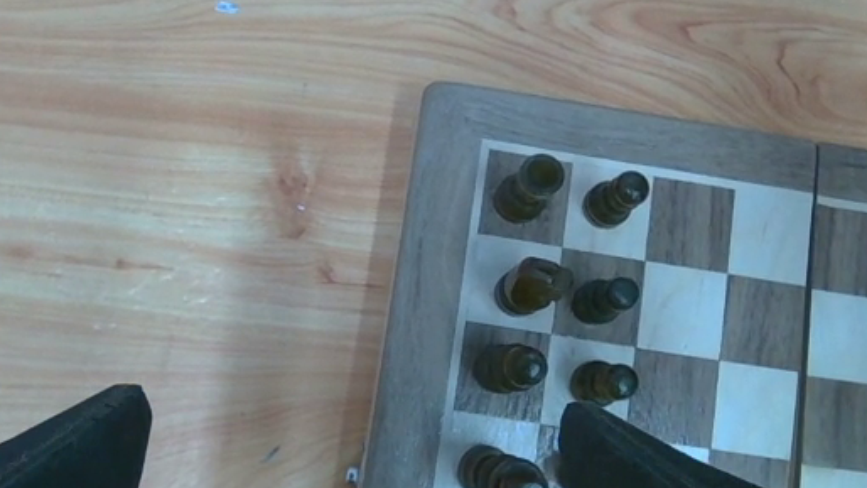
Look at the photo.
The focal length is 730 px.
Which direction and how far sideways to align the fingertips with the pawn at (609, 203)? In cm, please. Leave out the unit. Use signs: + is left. -8.3
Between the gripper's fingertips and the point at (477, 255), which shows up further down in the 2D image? the gripper's fingertips
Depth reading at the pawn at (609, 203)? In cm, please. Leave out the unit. 23.8
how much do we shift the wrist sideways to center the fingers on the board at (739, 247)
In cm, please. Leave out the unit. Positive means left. -13.5
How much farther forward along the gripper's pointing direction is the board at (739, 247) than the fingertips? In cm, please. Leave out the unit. 10.3
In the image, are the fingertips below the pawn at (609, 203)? yes
